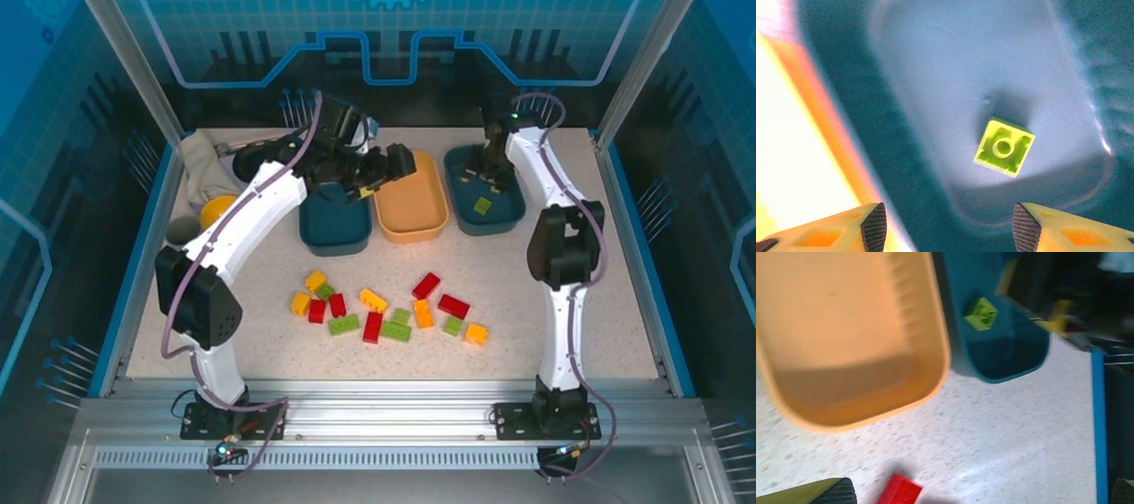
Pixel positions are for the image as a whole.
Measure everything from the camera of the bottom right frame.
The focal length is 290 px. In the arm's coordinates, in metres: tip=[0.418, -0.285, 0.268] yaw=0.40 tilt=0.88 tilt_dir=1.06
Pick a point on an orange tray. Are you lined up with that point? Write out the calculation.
Orange tray: at (836, 319)
Spot straight below the gripper: (822, 433)
Gap right in the image ≈ 0.027 m
Gap up in the image ≈ 0.105 m
Image right, in the arm's axes = (cos(yaw), sin(yaw)) = (cos(0.40), sin(0.40)) = (0.921, 0.389)
Image up, in the arm's axes = (-sin(yaw), cos(yaw)) = (-0.389, 0.921)
Move = gap right × image right + gap up × image up = 0.027 × (0.921, 0.389) + 0.105 × (-0.389, 0.921) = (-0.016, 0.107) m
Goal = tip + move = (0.418, -0.285) + (-0.016, 0.107) = (0.402, -0.178) m
Length of the move = √((-0.016)² + 0.107²) = 0.108 m
Lined up (within 0.02 m)? 0.108 ≥ 0.02, so no
